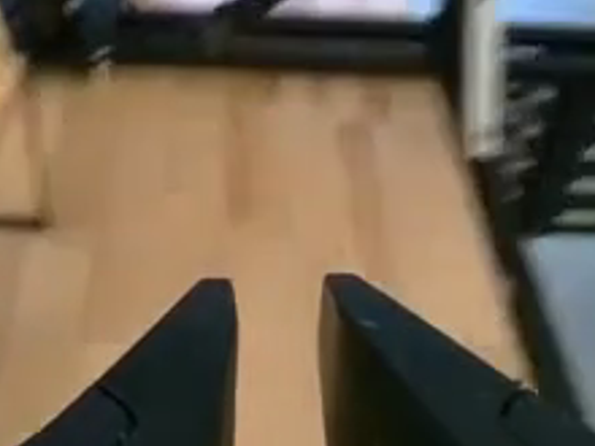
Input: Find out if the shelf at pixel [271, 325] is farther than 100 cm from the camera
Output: nope
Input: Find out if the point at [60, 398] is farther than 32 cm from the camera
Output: yep
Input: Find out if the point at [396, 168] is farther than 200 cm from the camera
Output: nope
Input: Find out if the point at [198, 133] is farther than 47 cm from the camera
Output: yep
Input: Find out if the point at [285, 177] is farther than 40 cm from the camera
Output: yep
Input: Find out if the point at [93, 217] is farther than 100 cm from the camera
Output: nope
